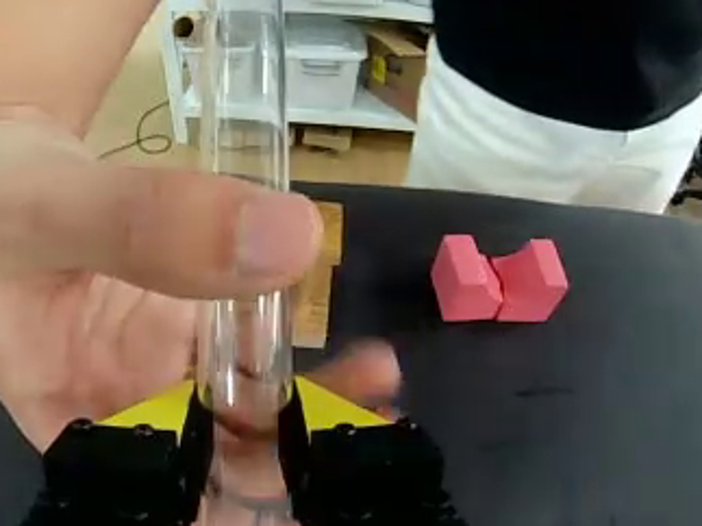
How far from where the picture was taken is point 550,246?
298 mm

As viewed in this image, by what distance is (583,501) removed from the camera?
0.728 feet

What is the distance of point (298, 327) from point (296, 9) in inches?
50.08

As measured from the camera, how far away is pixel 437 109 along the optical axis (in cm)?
45.7

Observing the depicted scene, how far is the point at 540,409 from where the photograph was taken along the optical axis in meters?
0.261

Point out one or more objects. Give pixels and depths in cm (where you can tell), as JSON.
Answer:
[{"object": "pink block", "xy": [509, 277], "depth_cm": 30.0}, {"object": "tube", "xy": [244, 127]}]

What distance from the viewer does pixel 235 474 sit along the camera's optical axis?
9.2cm

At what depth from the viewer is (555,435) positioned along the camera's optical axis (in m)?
0.250

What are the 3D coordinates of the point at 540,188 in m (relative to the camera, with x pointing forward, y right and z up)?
(0.463, 0.207, 0.075)

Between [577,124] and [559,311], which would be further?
[577,124]

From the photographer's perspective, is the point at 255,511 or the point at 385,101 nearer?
the point at 255,511

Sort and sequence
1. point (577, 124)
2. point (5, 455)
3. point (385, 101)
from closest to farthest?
point (5, 455) < point (577, 124) < point (385, 101)

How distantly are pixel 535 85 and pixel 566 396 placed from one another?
26.8 centimetres

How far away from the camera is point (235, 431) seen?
0.308 ft

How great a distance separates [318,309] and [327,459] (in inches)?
7.77

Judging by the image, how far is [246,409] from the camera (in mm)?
93

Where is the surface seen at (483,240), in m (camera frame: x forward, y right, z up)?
(0.353, 0.105, 0.016)

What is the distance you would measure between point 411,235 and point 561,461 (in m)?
0.196
